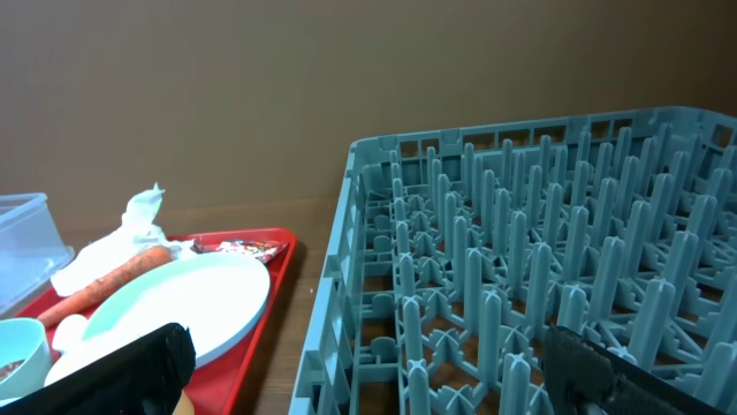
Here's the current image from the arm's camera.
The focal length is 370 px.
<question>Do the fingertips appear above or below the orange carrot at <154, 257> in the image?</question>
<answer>Below.</answer>
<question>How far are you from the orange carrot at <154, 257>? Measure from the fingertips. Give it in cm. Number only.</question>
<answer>44.6</answer>
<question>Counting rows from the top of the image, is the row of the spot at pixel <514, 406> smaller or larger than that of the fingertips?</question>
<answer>Larger.</answer>
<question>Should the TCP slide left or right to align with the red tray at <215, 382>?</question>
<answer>left</answer>
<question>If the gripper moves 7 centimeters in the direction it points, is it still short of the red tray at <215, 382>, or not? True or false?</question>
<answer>True.</answer>
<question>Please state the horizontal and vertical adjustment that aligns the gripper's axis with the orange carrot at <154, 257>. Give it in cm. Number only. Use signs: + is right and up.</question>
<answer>(-26.1, -17.6)</answer>
